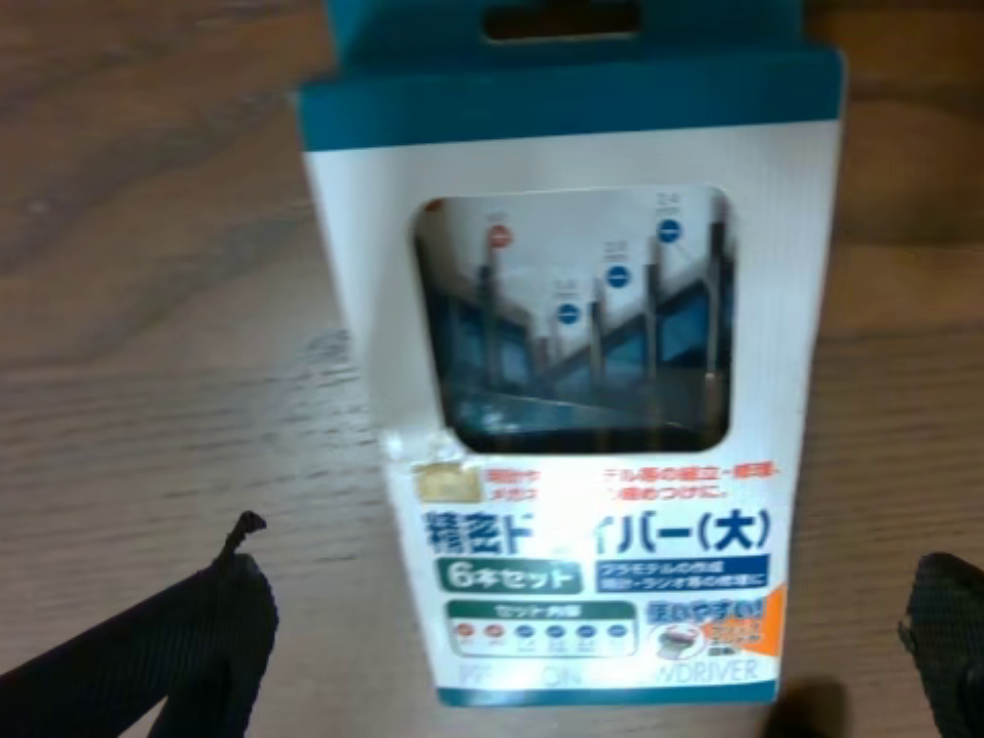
fingertips to the screwdriver box located at <575, 185>, full move in tool frame pls
I need it in centimetres. Return JSON. Use signs: + is right and up and forward.
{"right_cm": 0, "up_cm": 6, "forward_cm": 2}
